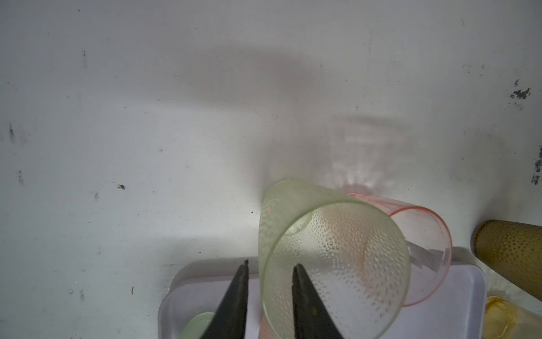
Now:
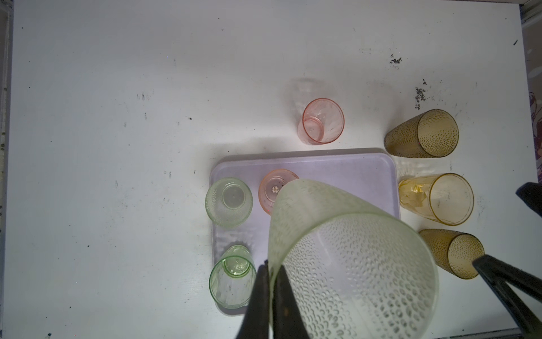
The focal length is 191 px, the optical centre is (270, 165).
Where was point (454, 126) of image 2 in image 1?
out of view
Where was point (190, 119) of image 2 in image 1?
[121, 187]
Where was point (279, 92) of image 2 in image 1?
[306, 142]
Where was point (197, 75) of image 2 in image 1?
[137, 93]
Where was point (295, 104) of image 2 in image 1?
[333, 165]
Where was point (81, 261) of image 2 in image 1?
out of view
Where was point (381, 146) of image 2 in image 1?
[466, 244]
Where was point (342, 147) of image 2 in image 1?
hidden
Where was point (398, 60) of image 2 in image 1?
[524, 93]
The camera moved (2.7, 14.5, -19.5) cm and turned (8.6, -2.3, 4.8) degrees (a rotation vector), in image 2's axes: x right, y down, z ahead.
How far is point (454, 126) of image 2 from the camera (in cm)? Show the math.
In image 1: out of view, so can't triangulate
Depth by eye ≈ 32.6 cm
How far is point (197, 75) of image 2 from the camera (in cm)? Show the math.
In image 1: (137, 93)
Lens distortion: small, but non-square pixels can throw off triangulation
Depth by eye ≈ 38.5 cm
